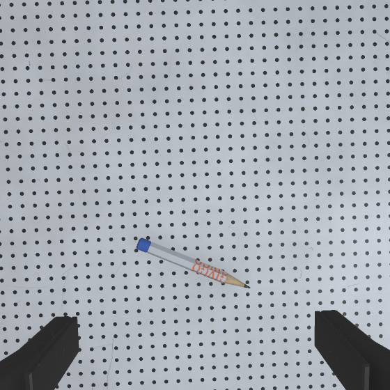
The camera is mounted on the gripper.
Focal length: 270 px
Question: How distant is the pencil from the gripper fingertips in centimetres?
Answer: Around 7.4 cm to the pencil.

